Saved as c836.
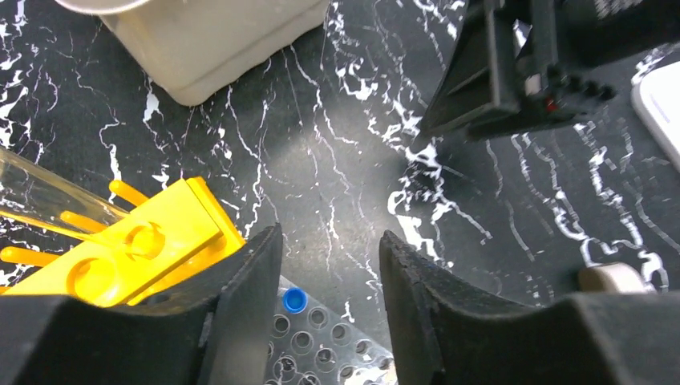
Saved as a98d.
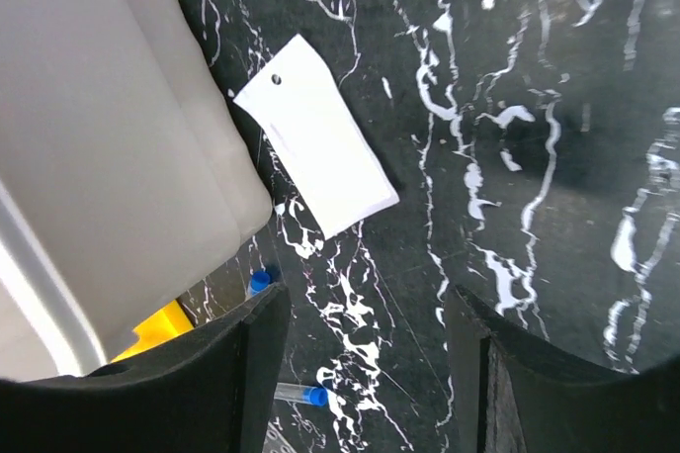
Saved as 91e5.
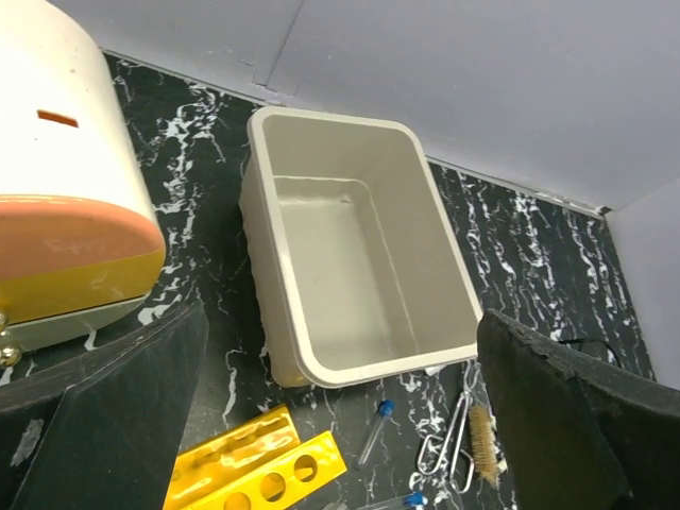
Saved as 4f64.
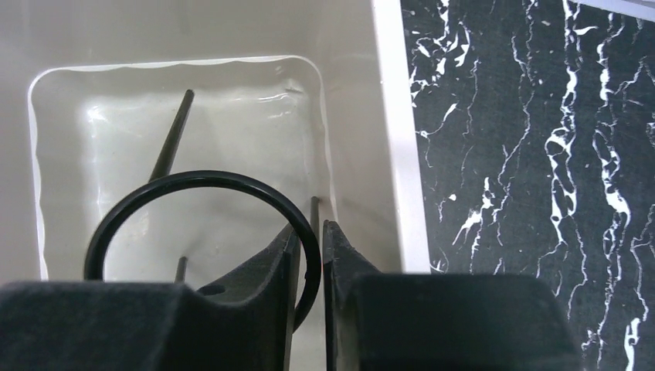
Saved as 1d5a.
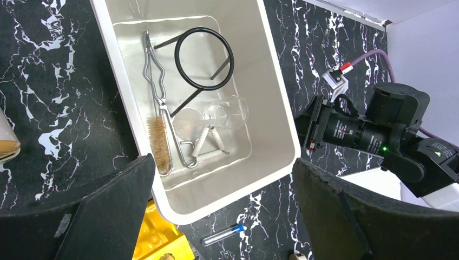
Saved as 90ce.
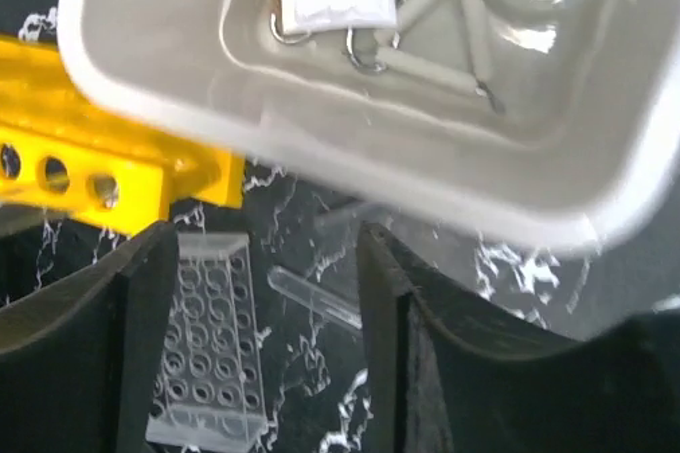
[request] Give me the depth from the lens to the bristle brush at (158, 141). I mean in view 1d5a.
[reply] approximately 380mm
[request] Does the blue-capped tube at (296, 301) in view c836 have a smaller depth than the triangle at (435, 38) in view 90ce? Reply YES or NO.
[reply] YES
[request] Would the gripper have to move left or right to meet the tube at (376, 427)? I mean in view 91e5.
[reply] right
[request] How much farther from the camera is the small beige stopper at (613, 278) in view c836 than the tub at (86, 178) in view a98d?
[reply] 91mm
